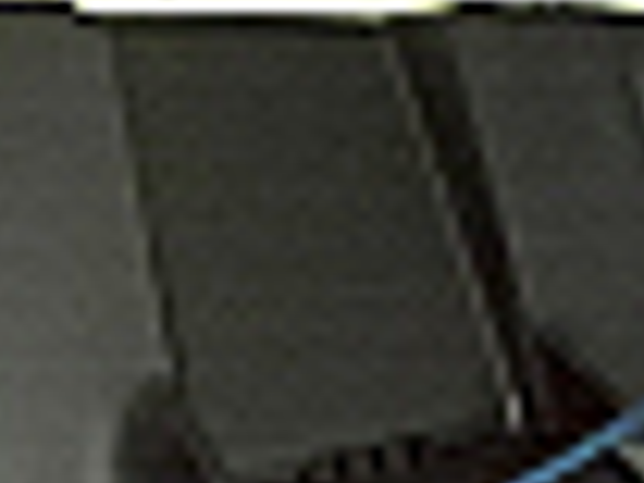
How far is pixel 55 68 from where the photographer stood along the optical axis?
50.8 cm

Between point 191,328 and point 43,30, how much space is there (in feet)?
0.50

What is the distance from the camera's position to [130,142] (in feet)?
1.68

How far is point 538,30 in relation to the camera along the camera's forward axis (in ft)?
2.10

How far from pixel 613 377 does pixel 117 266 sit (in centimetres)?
26.6

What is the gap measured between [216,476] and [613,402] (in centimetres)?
23.3

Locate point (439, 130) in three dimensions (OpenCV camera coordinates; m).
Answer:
(0.065, -0.062, 0.620)

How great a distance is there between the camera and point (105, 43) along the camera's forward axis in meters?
0.52

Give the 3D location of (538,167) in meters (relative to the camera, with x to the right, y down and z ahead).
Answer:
(0.117, -0.041, 0.610)

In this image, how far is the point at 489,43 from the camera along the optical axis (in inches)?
24.49

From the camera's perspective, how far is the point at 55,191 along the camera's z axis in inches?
19.36

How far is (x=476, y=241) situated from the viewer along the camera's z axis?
0.60 metres

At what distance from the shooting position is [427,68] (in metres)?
0.63

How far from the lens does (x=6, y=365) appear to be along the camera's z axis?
18.27 inches

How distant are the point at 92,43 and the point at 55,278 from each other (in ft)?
0.37

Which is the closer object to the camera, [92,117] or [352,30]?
[92,117]

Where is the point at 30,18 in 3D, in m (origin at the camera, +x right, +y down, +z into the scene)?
(-0.131, -0.101, 0.511)

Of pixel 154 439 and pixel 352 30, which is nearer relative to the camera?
pixel 154 439

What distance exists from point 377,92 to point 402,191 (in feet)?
0.20

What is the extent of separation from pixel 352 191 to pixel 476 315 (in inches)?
3.64
